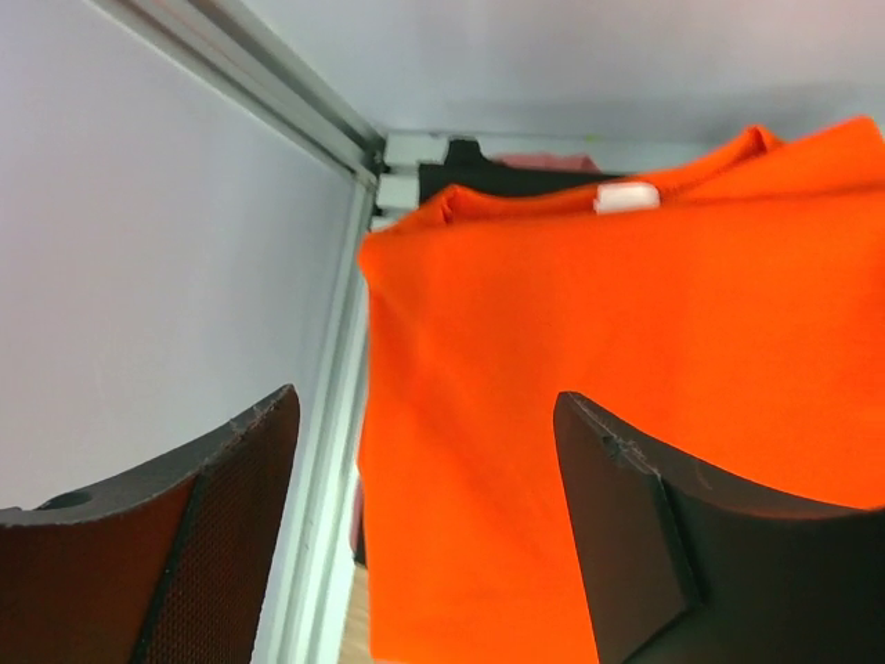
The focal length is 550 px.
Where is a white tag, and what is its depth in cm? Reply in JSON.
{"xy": [618, 197], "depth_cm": 22.7}
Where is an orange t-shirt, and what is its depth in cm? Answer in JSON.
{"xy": [716, 314], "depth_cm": 20.4}
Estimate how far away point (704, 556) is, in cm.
7.0
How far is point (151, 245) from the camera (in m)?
0.26
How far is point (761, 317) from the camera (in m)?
0.20
